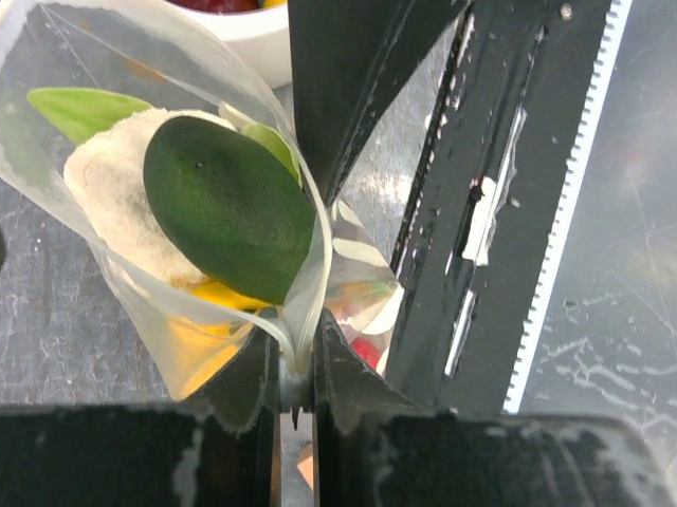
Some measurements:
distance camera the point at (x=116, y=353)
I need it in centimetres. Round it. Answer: about 37 cm
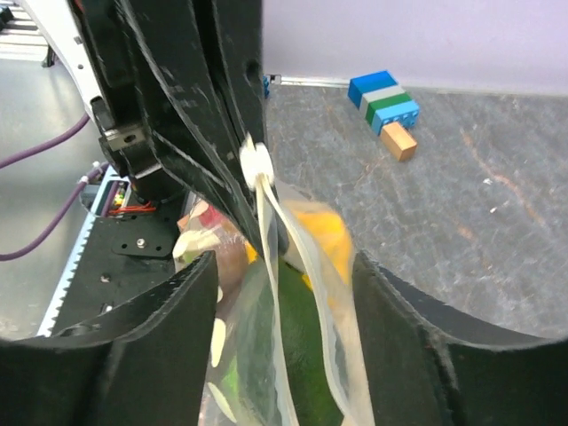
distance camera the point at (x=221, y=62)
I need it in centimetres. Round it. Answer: about 14 cm
